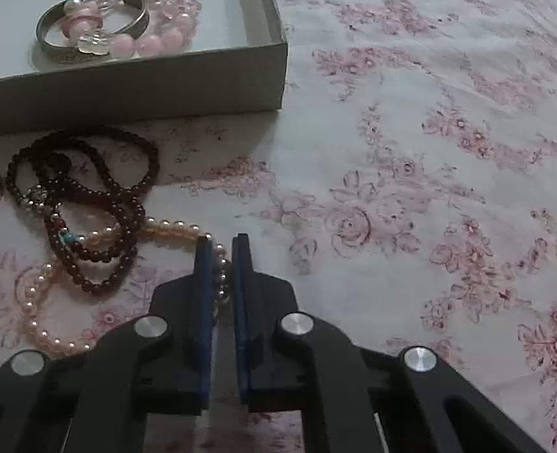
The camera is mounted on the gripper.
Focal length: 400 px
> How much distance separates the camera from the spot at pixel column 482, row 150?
6.5 in
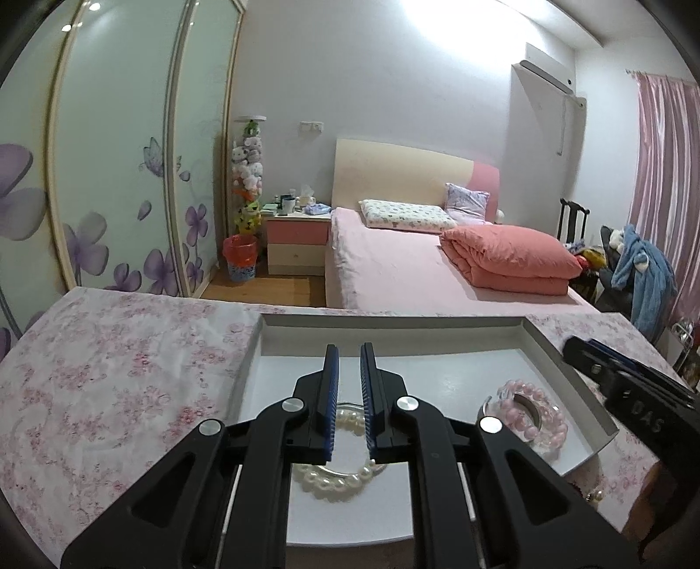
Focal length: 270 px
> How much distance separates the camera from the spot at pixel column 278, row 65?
61.1 in
